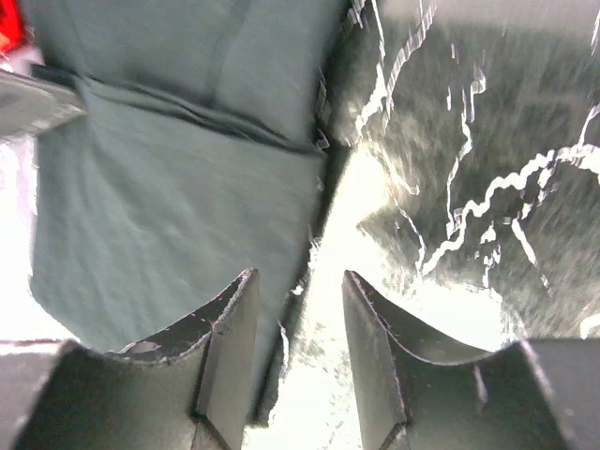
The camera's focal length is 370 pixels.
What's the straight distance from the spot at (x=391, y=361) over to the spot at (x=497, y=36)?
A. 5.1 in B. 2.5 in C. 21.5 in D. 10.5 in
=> A. 5.1 in
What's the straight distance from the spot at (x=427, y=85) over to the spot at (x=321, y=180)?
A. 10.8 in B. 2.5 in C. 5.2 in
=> B. 2.5 in
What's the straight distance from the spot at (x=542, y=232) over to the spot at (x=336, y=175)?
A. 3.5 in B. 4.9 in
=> A. 3.5 in
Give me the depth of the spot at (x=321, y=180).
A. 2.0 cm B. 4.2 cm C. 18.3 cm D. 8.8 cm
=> C. 18.3 cm
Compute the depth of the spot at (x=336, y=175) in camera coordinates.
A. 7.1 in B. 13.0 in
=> A. 7.1 in
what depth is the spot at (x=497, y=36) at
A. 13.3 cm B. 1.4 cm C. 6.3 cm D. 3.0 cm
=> A. 13.3 cm
